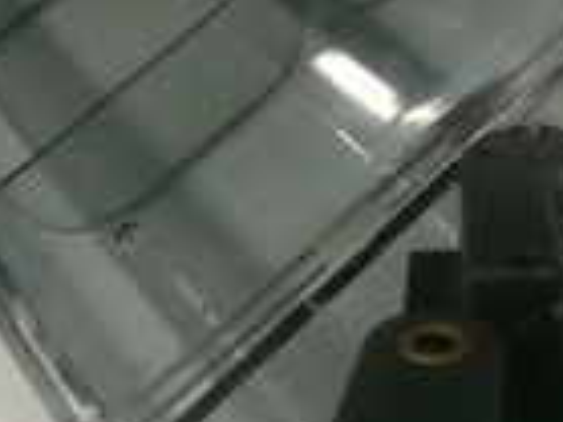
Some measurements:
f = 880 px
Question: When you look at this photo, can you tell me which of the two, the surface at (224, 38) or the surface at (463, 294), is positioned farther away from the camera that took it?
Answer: the surface at (224, 38)

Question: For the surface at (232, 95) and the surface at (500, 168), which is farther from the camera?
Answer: the surface at (232, 95)

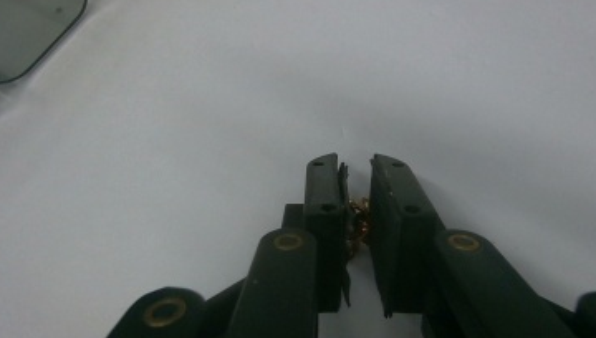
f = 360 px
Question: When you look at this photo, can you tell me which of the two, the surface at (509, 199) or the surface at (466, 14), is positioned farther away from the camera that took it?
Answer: the surface at (466, 14)

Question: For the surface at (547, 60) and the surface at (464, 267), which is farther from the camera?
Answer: the surface at (547, 60)

